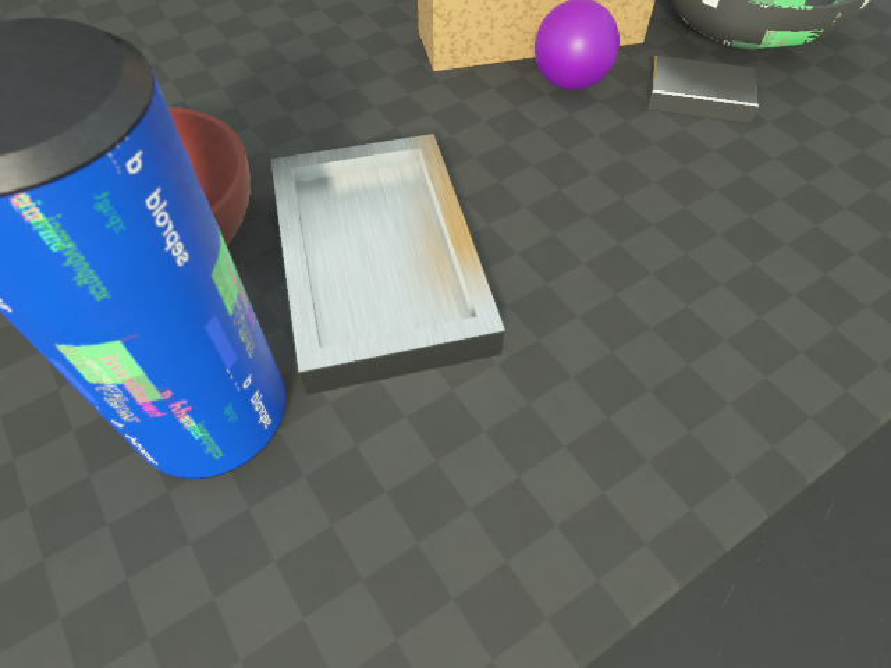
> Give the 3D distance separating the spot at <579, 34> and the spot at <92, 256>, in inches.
10 in
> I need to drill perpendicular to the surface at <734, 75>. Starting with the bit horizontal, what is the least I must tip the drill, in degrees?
90 degrees
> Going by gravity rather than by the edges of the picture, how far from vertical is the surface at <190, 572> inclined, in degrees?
90 degrees
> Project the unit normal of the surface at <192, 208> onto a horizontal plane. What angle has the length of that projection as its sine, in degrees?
90 degrees
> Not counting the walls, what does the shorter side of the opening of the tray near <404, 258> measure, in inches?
2 in
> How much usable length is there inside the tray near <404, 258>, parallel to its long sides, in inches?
4 in
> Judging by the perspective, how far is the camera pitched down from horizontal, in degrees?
56 degrees
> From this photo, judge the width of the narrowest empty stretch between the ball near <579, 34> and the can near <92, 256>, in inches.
8 in
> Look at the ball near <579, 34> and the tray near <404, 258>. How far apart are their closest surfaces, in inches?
3 in
